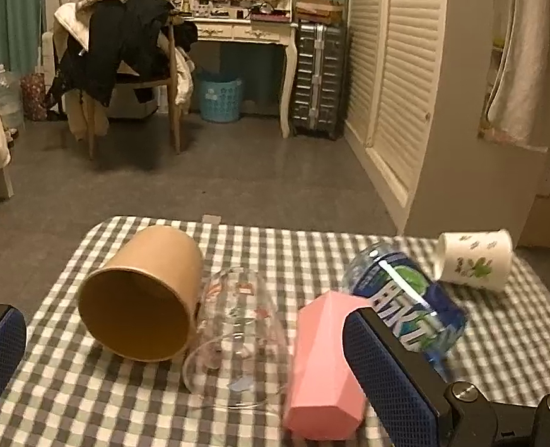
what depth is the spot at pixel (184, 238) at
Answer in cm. about 31.5 cm
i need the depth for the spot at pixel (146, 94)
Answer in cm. about 220.1 cm
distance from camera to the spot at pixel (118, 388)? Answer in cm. about 25.1 cm
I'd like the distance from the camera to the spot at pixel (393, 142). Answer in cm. about 175.7 cm
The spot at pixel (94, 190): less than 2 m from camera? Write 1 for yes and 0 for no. 1
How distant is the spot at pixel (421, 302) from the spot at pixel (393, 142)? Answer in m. about 1.593 m
